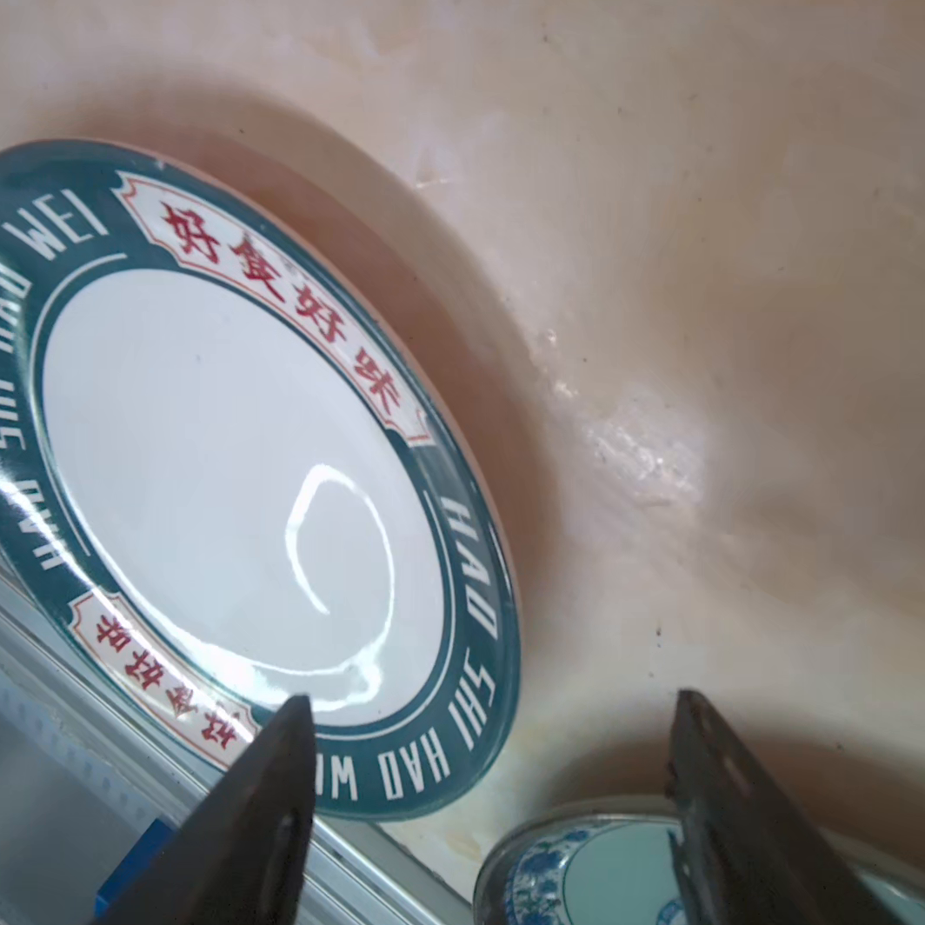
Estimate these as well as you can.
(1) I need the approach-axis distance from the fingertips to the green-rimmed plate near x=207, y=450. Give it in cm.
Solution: Roughly 6.7 centimeters.
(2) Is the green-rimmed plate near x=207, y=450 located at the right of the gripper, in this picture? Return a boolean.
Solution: False
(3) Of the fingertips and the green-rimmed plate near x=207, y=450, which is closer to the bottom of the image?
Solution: The fingertips.
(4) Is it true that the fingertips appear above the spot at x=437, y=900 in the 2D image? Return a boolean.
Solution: True.
